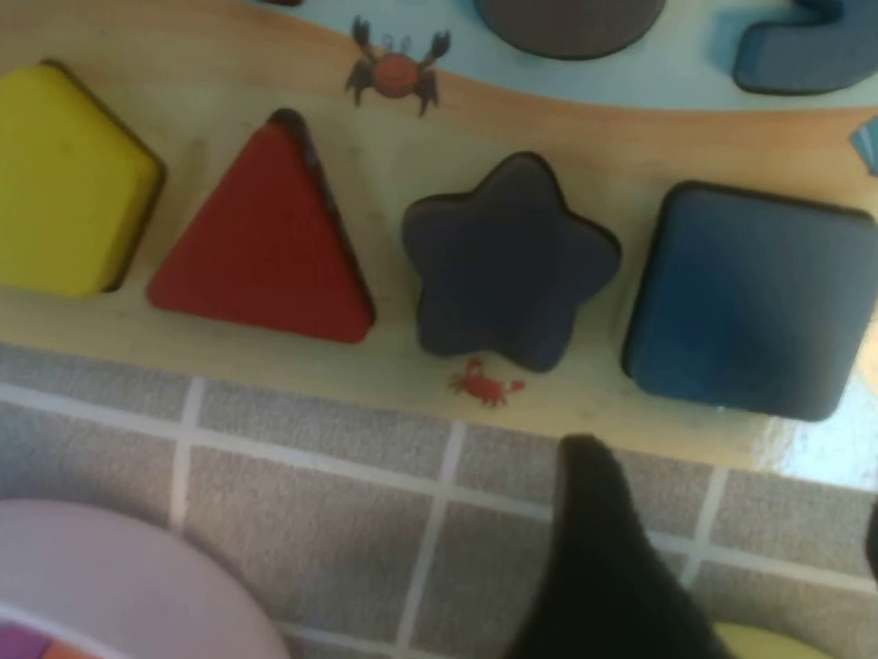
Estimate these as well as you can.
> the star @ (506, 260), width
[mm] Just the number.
32
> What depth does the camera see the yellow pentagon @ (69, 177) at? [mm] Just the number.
130
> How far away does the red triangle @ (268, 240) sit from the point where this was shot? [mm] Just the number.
131
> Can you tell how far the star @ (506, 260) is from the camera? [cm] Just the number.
13.0
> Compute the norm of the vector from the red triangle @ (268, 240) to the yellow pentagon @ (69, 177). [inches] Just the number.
1.3
